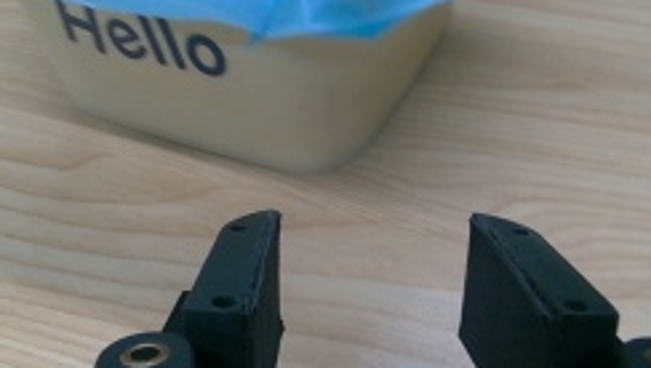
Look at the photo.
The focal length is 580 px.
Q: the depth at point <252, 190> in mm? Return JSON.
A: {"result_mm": 204}
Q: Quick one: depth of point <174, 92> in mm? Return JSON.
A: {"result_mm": 204}
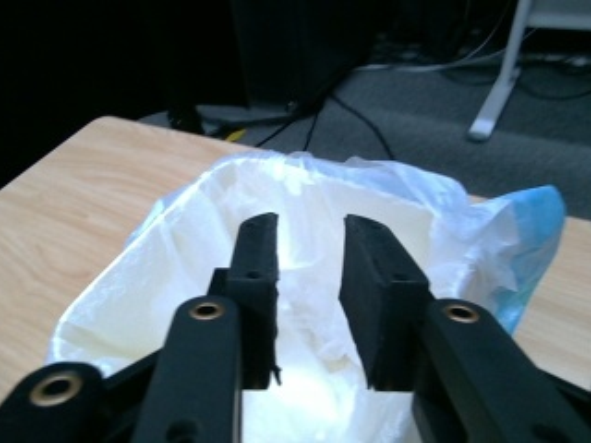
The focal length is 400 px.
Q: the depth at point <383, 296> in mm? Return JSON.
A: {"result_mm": 75}
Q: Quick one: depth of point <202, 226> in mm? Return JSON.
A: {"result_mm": 242}
